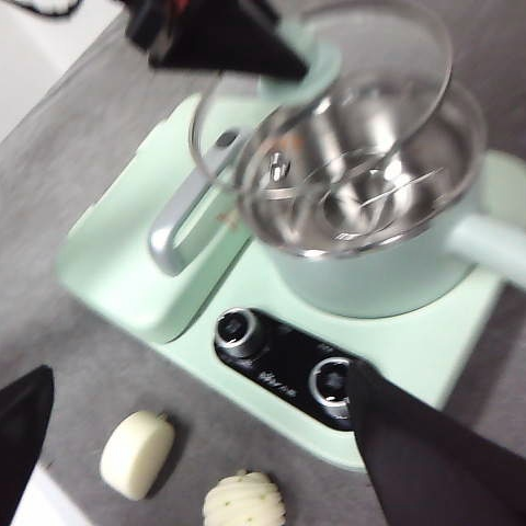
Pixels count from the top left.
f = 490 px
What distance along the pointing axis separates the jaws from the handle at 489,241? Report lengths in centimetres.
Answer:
15.2 cm
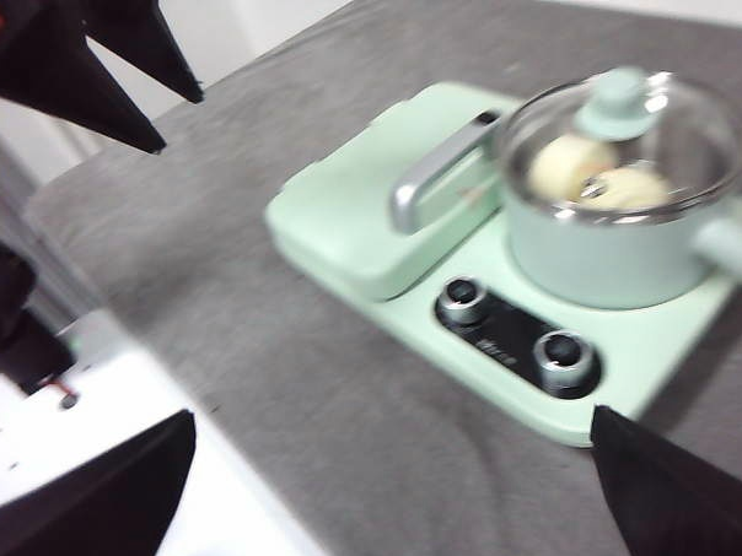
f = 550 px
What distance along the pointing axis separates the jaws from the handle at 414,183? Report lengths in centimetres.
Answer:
32.5 cm
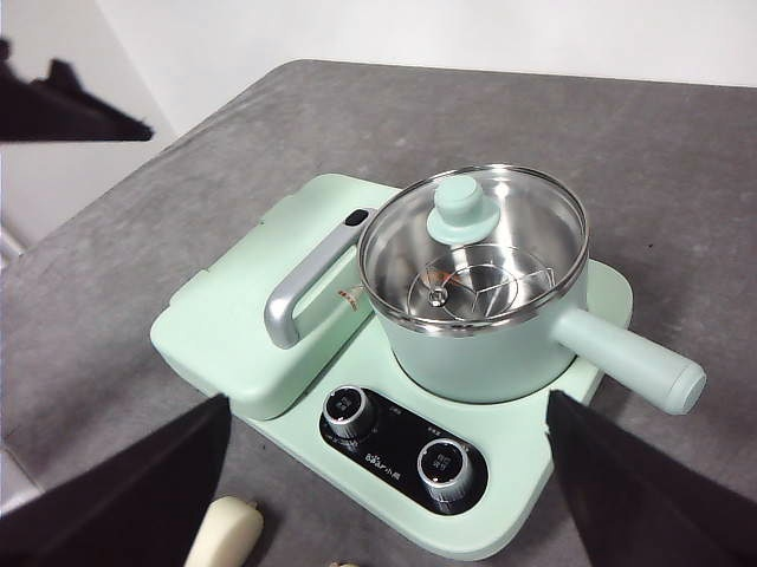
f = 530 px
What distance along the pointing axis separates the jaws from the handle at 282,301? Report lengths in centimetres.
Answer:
26.9 cm
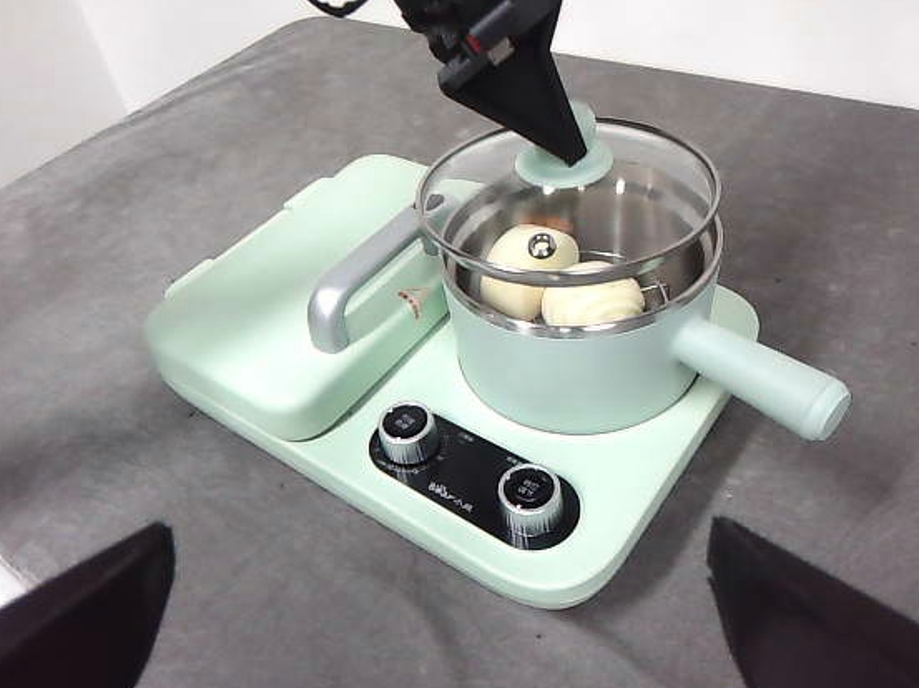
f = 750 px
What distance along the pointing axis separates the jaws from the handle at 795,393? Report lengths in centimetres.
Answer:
21.9 cm
